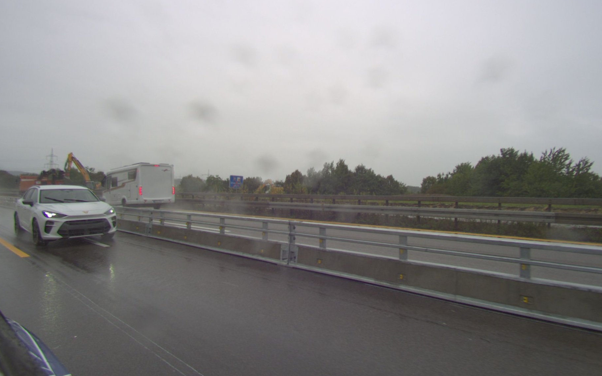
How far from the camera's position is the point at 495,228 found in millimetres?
10685

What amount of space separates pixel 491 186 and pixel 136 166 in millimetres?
51580

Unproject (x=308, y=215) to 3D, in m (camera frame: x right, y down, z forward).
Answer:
(0.38, 1.34, 16.37)

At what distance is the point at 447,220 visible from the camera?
12.2m

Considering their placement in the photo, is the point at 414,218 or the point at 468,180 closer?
the point at 414,218

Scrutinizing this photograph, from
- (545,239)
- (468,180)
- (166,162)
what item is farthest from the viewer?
(468,180)

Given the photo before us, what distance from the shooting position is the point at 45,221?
9320 mm

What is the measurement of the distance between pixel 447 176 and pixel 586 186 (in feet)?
115

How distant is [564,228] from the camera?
33.0ft

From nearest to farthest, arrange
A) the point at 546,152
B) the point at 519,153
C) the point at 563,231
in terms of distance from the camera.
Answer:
the point at 563,231, the point at 546,152, the point at 519,153

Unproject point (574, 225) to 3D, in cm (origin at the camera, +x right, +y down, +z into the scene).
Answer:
(849, 114, 1031)

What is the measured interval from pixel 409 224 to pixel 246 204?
963 centimetres

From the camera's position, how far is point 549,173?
44727 mm

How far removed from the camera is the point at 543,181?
44071 mm

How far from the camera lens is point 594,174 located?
41.2m

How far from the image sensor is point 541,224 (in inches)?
418

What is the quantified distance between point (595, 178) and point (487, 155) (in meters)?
15.6

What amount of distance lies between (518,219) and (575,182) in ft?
136

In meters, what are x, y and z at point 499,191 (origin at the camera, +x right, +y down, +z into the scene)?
(30.12, 0.51, 50.14)

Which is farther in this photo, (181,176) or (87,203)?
(181,176)

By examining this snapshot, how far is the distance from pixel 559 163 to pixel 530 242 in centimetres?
4686

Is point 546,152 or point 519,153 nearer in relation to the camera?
point 546,152

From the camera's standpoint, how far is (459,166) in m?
73.8
